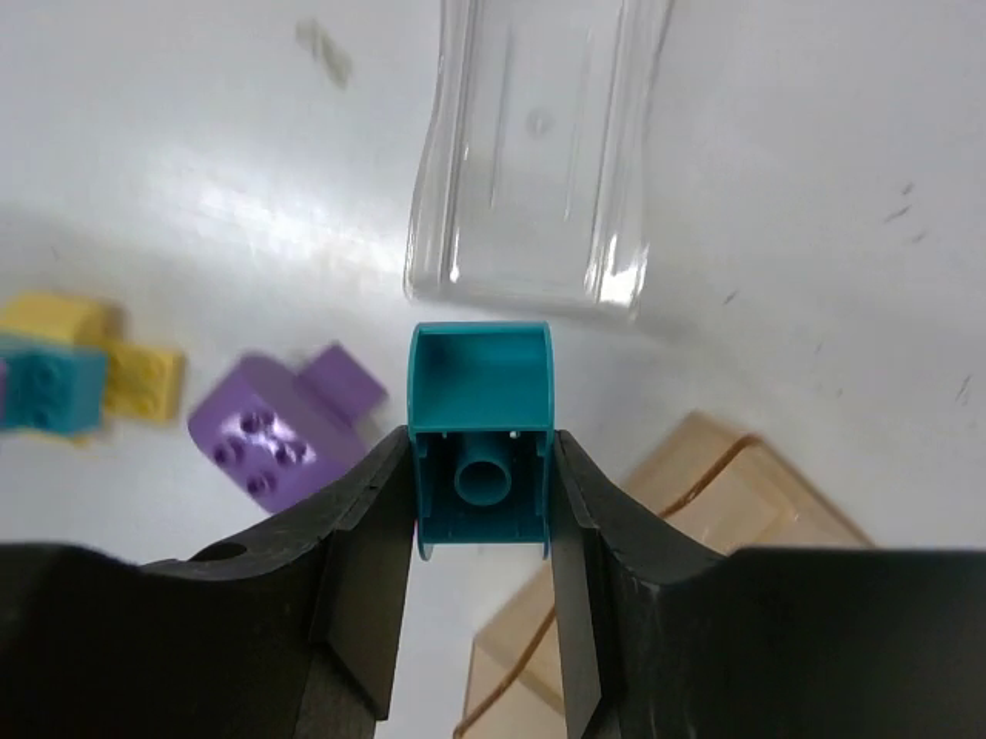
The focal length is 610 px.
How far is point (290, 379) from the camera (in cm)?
23.9
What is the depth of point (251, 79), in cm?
25.4
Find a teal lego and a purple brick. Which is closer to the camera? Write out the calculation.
Teal lego: pixel (481, 377), depth ≈ 13.8 cm
Purple brick: pixel (265, 430), depth ≈ 21.2 cm
Depths: 13.8 < 21.2
Closer: teal lego
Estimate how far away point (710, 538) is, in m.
0.28
